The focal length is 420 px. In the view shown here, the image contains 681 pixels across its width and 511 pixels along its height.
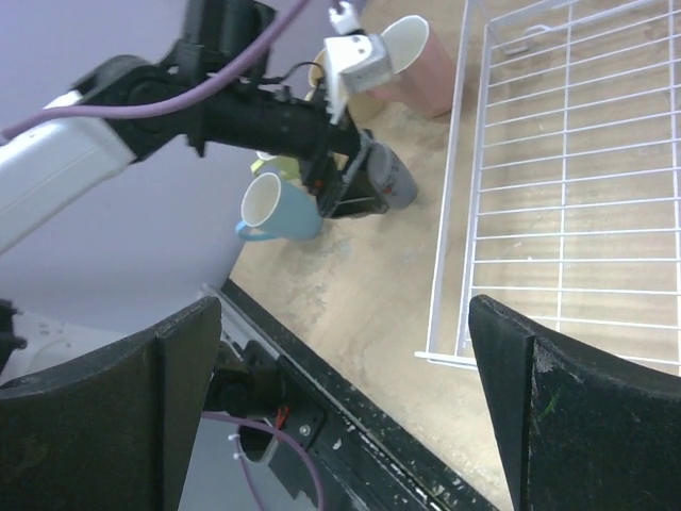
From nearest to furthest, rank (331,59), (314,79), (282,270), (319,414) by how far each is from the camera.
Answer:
(331,59)
(319,414)
(314,79)
(282,270)

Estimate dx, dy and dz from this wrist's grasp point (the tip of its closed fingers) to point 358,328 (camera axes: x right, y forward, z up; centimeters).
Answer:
(1.5, 40.5, -7.3)

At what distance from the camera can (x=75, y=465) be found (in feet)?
0.231

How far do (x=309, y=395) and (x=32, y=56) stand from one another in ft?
1.832

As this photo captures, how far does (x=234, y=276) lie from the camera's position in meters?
0.766

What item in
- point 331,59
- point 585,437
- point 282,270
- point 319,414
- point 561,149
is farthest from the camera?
point 282,270

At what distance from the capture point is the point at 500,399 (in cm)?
12.0

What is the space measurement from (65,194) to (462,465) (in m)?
0.432

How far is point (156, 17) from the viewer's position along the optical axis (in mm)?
588

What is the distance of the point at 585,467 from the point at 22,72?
0.687 metres

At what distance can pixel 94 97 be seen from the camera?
28.8 cm

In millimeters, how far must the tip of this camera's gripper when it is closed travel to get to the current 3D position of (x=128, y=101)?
252

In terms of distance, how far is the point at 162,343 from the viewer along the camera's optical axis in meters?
0.102

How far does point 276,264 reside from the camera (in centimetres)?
69.8

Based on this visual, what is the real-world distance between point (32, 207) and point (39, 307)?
417mm

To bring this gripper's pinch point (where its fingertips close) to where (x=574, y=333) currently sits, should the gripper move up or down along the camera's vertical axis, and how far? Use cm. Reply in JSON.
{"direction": "down", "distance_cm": 5.3}

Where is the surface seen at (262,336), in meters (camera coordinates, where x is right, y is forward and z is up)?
(-0.137, 0.672, -0.122)

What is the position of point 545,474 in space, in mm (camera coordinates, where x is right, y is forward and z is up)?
(45, 93, -48)

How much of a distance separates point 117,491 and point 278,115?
0.336 m

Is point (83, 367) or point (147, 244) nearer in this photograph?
point (83, 367)

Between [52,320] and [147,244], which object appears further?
[147,244]

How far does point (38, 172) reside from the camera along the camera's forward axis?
11.54 inches

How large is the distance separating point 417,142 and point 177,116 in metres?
0.351

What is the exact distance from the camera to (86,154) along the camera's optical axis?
30.3 cm

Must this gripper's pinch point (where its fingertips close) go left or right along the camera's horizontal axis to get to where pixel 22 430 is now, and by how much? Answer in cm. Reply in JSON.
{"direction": "left", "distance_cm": 4.5}

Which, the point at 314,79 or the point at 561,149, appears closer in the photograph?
the point at 561,149

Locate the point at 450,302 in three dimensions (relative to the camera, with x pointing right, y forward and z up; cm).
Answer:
(11.9, 48.0, -4.8)
